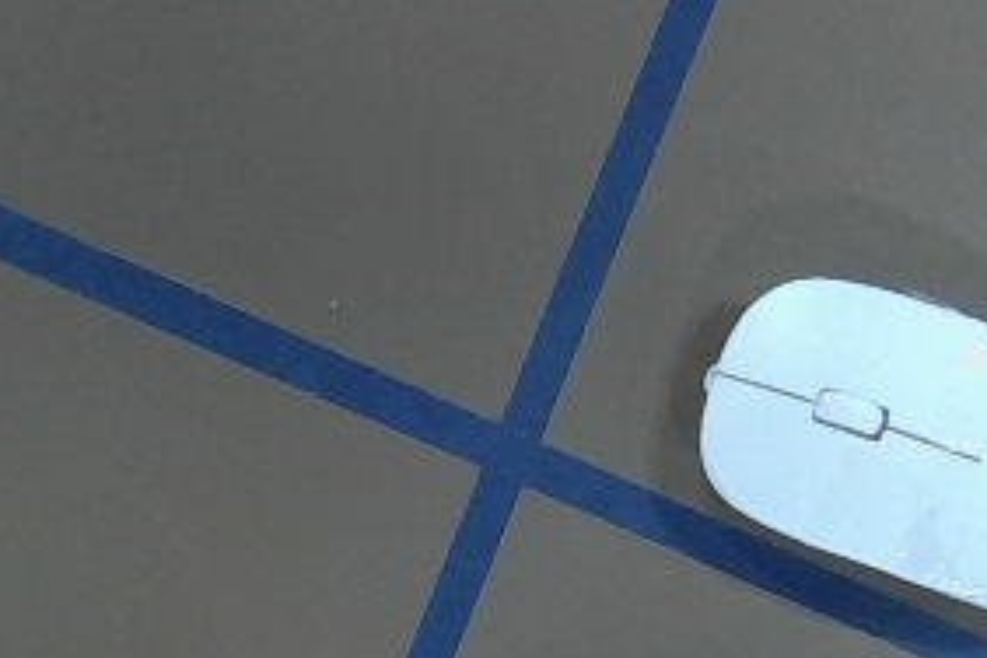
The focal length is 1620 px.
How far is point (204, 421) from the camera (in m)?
0.33
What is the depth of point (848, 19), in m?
0.36
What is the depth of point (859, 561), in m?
0.37
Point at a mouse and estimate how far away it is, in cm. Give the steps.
Location: (897, 432)
Opposite edges: (886, 570), (978, 321)
Size in the image = sqrt((978 - 886)**2 + (570 - 321)**2) = 265 px
Physical size ~ 5.8 cm
Distance from the camera = focal length * physical size / size in the image = 1620 * 5.8 / 265 = 35.5 cm
